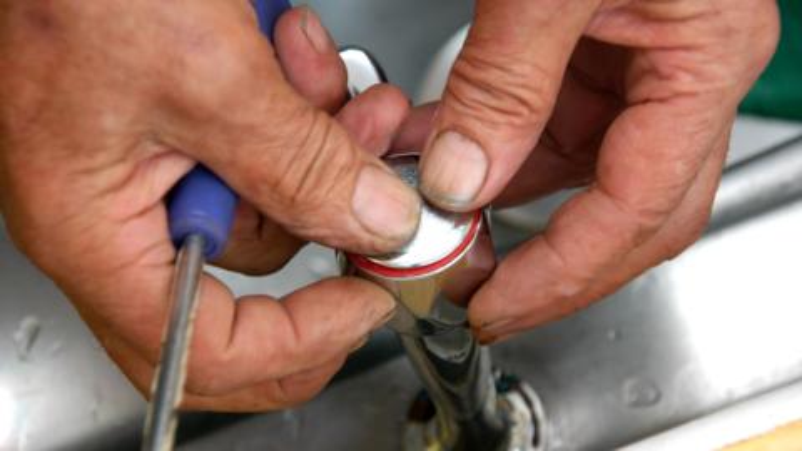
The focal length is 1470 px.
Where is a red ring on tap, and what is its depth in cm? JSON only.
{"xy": [418, 269], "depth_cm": 32.7}
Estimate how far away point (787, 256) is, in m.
0.463
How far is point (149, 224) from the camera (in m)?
0.328
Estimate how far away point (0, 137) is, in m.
0.330
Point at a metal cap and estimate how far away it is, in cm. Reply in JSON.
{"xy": [428, 236], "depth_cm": 33.2}
